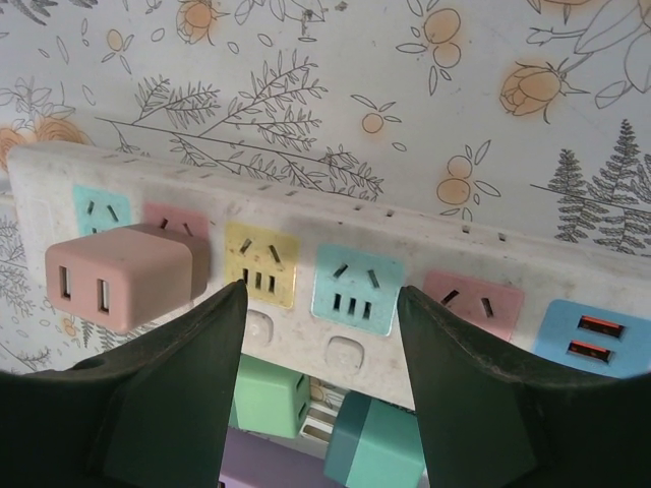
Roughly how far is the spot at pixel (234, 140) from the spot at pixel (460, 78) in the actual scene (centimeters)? 10.2 cm
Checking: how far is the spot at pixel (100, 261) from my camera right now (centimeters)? 13.4 cm
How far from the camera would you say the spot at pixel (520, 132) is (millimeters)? 147 mm
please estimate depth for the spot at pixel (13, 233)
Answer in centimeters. 26.4 cm
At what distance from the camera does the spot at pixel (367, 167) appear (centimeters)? 17.0 cm
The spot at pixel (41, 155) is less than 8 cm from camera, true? no
